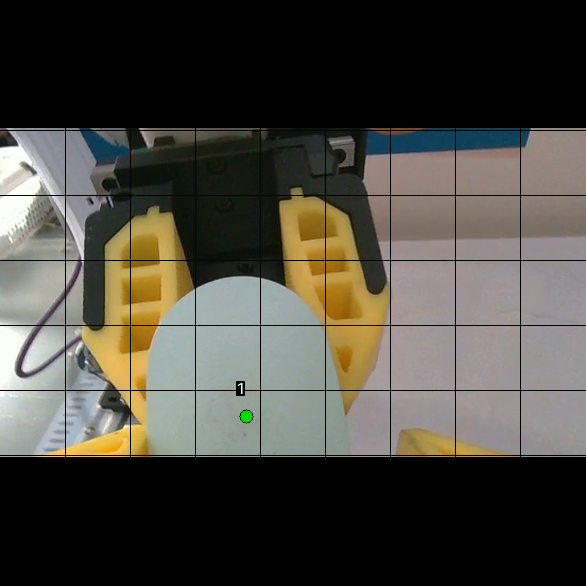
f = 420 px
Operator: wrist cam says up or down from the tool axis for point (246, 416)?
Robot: up
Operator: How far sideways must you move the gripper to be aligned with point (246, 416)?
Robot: 7 millimeters to the left
